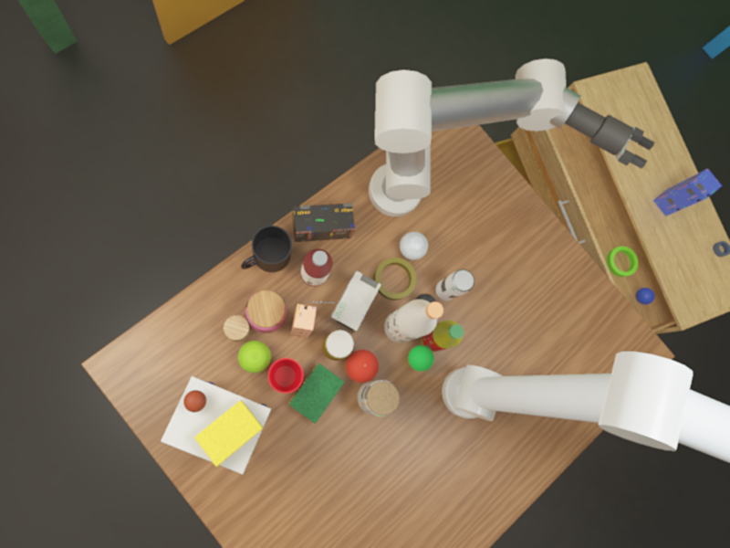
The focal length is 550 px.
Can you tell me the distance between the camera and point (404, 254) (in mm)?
1330

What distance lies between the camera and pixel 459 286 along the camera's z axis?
1235 mm

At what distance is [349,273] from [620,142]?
0.652 meters

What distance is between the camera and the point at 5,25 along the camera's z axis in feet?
6.991

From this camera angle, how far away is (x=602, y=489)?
7.045 ft

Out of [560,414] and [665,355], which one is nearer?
[560,414]

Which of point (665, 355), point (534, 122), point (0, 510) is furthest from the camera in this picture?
point (0, 510)

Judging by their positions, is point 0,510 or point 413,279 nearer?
point 413,279

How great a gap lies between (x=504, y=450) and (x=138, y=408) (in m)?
0.839

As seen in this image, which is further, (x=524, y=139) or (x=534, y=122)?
(x=524, y=139)

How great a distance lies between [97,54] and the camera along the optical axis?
7.107 ft

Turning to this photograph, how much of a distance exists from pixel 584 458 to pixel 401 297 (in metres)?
1.314

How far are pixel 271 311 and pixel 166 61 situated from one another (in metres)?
1.499

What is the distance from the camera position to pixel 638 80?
1916 mm

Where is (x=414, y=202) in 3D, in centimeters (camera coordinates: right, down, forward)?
(12.2, -17.6, 136.5)

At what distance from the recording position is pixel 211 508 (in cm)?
118.7

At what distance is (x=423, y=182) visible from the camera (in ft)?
3.959

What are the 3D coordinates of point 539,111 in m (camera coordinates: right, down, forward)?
(0.356, -0.330, 1.130)

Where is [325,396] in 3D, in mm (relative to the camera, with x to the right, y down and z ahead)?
(-89, 275, 1240)

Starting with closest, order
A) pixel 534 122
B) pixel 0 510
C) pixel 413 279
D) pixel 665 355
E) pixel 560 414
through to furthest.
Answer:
1. pixel 560 414
2. pixel 534 122
3. pixel 413 279
4. pixel 665 355
5. pixel 0 510

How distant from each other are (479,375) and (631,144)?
113.0 cm

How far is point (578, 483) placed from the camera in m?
2.136

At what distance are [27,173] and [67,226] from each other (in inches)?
9.84
